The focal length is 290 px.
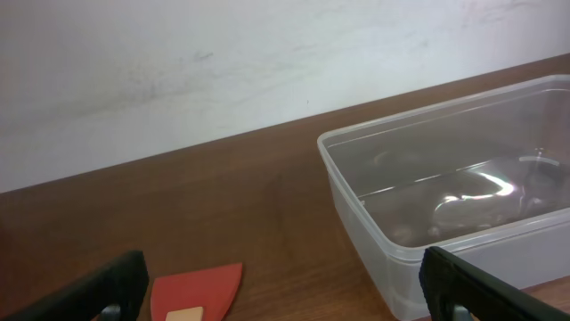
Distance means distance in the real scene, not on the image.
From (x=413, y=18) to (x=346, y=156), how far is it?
420 millimetres

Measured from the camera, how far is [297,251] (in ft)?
1.046

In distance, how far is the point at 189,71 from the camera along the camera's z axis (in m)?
0.551

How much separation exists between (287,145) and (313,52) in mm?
200

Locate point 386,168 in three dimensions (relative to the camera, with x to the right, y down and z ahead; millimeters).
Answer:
(124, 8, 357)

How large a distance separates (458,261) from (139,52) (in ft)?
1.924

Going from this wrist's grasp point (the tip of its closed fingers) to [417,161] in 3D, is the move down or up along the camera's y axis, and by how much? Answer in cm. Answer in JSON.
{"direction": "up", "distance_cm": 3.3}

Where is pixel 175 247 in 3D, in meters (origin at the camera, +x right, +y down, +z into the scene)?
(-0.140, 0.108, 0.361)

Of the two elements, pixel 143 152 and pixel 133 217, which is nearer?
pixel 133 217

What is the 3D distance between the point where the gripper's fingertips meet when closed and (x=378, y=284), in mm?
193

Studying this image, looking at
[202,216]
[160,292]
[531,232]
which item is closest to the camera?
[531,232]

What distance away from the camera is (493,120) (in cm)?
35.3

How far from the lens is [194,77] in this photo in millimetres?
556

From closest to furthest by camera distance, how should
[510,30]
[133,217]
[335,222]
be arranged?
[335,222], [133,217], [510,30]

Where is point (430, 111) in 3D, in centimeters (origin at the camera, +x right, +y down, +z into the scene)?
(16.6, -5.7, 33.1)

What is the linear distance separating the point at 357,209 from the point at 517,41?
2.281 ft

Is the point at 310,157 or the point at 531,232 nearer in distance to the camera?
the point at 531,232

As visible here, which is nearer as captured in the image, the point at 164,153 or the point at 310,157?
the point at 310,157

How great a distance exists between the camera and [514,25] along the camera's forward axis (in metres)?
0.626

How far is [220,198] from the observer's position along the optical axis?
0.434 metres

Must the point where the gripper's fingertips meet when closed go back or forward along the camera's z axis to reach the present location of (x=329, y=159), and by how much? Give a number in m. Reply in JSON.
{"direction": "forward", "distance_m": 0.184}

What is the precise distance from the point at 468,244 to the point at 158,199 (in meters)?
0.428

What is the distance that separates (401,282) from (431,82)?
22.78 inches

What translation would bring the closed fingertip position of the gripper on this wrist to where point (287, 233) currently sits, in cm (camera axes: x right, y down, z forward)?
(0.2, 5.2, 25.1)

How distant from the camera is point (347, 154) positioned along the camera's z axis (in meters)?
0.338

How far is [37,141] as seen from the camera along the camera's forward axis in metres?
0.555

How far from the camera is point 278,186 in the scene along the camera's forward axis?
43.1 cm
